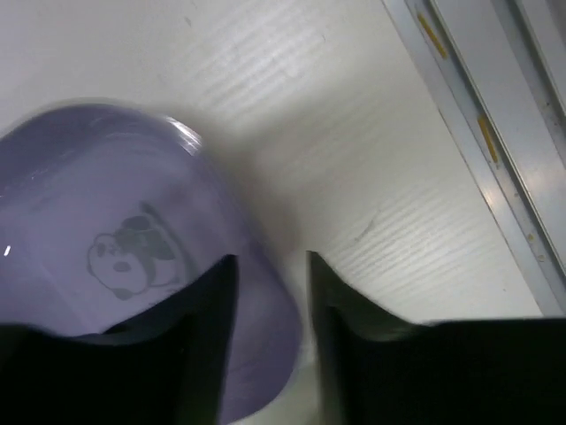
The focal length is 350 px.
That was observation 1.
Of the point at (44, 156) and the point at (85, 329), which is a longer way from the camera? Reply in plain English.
The point at (85, 329) sits farther back.
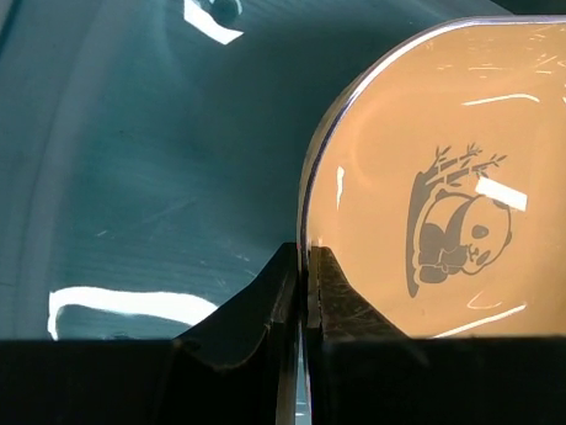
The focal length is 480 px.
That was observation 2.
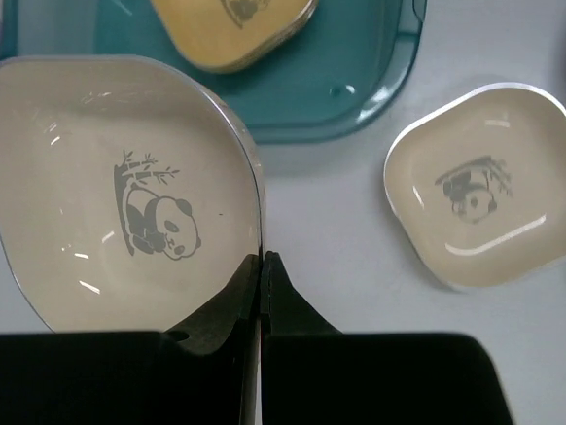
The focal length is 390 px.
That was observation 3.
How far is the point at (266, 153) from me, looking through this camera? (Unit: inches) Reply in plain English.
That's 14.6 inches.
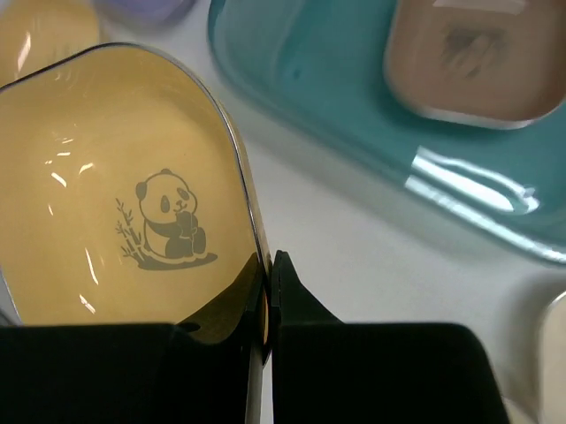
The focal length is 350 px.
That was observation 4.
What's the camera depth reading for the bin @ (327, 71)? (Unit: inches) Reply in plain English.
I'd say 13.2 inches.
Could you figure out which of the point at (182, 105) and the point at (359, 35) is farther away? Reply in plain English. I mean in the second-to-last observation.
The point at (359, 35) is farther.
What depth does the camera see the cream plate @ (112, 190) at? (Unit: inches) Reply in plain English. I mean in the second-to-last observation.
Close to 7.4 inches.
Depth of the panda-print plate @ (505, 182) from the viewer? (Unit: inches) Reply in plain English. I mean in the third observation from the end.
Depth: 6.5 inches.
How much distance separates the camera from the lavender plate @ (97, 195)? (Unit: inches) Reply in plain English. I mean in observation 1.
The camera is 5.9 inches from the lavender plate @ (97, 195).
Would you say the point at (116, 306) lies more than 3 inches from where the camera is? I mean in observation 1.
yes
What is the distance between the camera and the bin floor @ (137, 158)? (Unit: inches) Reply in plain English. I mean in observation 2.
6.5 inches.
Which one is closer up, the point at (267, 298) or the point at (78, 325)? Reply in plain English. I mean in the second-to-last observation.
The closer one is the point at (267, 298).
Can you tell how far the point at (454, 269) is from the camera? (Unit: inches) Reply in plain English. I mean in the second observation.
Looks like 6.8 inches.
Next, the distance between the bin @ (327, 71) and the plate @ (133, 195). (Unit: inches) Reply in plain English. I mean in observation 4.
Roughly 9.3 inches in a straight line.
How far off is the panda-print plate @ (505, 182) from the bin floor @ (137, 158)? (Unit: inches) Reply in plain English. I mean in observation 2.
About 5.0 inches.
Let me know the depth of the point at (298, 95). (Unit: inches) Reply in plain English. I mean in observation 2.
The camera is 7.0 inches from the point at (298, 95).
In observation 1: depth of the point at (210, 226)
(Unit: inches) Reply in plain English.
The depth is 6.0 inches.
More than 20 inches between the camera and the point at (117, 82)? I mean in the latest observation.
no
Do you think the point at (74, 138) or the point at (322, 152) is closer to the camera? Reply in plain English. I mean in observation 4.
The point at (74, 138) is nearer.
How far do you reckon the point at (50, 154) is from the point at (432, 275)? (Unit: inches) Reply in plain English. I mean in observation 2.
That's roughly 5.3 inches.
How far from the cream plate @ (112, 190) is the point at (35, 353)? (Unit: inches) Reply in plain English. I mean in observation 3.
Straight line: 6.7 inches.
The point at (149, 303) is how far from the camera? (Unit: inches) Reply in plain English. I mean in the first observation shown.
6.5 inches.
